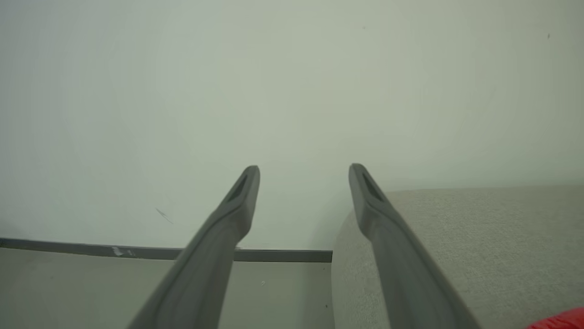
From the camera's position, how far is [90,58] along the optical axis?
0.416m

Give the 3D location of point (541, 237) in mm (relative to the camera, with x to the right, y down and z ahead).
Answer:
(289, 86, 243)

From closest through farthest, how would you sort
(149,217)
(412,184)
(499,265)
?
1. (499,265)
2. (412,184)
3. (149,217)

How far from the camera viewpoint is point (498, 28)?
34.6 cm

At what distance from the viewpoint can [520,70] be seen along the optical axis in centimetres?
37.1

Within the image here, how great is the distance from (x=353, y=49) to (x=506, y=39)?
0.251m

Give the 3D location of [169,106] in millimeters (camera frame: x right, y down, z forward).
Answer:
(-245, -113, 452)

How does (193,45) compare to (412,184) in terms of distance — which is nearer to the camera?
(193,45)

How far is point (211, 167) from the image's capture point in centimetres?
51.0

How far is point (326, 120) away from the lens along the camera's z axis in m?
0.443

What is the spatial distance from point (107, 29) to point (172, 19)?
0.418 ft

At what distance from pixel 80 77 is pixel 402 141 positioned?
2.160ft

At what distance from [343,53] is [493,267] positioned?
357mm

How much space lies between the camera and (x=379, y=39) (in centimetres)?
37.1

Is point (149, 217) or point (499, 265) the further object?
point (149, 217)

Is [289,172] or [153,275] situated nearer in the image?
[289,172]

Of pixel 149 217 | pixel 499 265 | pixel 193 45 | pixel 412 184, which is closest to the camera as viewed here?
pixel 499 265

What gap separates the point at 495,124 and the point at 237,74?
502mm

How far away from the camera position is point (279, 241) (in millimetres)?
601

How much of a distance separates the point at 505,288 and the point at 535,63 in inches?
15.73

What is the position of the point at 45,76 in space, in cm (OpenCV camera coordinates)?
(-50.6, -17.8, 43.6)

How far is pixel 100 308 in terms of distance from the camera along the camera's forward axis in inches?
20.71

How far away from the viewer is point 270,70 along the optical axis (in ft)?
1.334
